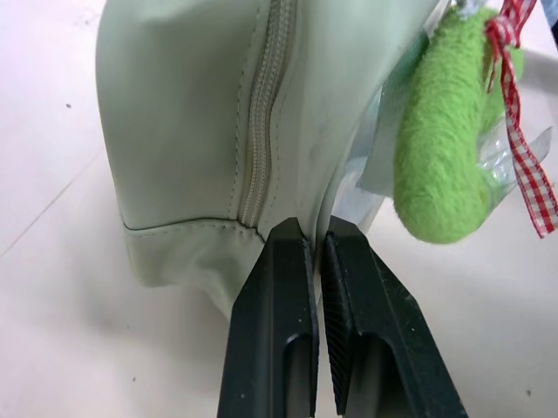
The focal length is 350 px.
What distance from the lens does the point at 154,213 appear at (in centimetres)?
12.2

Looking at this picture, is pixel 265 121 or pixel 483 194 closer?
pixel 483 194

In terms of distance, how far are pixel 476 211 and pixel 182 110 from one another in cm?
7.9

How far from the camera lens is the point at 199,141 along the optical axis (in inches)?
4.10

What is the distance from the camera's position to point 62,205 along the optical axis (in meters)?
0.216

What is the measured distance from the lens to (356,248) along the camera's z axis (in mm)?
72

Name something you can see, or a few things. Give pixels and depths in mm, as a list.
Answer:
- keychain [436,156]: 69 mm

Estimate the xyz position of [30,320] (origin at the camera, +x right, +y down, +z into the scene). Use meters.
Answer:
(-0.128, 0.057, 0.174)

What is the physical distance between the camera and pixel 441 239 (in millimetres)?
71

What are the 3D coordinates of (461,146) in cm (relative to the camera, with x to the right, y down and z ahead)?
(3.8, -1.3, 7.1)

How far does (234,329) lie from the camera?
0.062 metres

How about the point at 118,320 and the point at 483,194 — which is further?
the point at 118,320

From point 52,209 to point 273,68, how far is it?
194 mm

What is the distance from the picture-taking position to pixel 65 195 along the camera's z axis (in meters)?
0.220

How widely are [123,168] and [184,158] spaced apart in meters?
0.020

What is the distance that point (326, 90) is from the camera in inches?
2.93

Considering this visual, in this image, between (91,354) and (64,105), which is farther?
(64,105)
